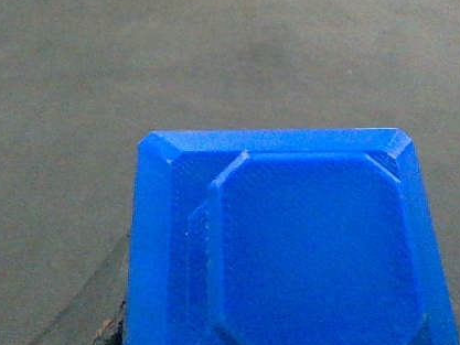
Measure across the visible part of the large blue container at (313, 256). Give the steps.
True size ≈ 4.4 cm
Edges: (131, 256), (438, 256)
Size in the image = 438 − 131 = 307 px
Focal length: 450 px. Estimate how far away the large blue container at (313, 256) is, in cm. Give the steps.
Depth = focal length × true size / size in the image = 450 × 4.4 / 307 = 6.4 cm
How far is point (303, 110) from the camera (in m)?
0.552
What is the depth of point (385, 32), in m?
0.806
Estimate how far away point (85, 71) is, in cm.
61.4
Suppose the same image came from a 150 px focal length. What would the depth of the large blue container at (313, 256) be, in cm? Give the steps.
Depth = focal length × true size / size in the image = 150 × 4.4 / 307 = 2.1 cm
